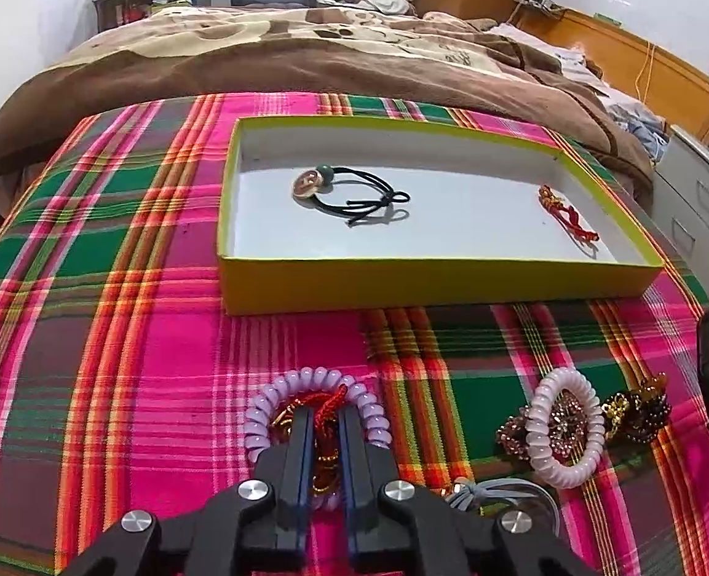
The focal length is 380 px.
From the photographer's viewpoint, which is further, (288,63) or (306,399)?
(288,63)

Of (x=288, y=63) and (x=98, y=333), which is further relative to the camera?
(x=288, y=63)

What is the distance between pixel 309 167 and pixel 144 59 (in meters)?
0.65

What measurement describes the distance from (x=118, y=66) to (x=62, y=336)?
2.338 feet

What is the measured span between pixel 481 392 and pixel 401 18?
60.30 inches

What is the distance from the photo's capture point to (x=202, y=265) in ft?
0.59

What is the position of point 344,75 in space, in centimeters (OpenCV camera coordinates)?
(-1.4, -41.5, 65.3)

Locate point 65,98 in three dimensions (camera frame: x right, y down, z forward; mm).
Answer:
(-526, -373, 486)

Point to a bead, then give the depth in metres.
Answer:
(352, 193), 0.238 metres

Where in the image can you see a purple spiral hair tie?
[265,411]

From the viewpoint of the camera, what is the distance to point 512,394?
155mm

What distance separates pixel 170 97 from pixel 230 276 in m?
0.59

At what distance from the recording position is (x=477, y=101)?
691 millimetres

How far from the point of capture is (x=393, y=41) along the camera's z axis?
37.24 inches

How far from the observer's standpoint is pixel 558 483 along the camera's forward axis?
0.12m

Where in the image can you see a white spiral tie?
[567,430]

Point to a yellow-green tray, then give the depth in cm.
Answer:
(431,282), 16.6 cm

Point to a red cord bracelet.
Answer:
(570, 220)

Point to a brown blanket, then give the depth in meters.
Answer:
(308, 55), 0.699 meters

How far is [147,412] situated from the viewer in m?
0.12

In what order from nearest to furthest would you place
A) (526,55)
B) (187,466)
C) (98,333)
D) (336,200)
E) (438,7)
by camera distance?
1. (187,466)
2. (98,333)
3. (336,200)
4. (526,55)
5. (438,7)

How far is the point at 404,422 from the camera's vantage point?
0.14 meters

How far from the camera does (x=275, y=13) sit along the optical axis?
1.10 meters
